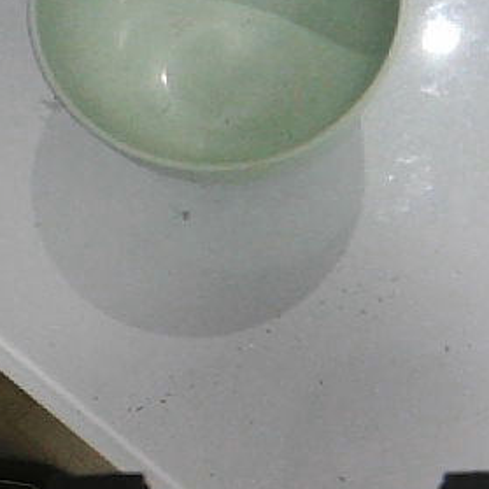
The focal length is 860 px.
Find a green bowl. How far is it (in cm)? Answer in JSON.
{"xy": [212, 37], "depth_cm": 37.6}
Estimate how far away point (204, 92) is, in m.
0.370
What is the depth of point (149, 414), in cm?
33.5
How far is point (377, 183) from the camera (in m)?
0.358
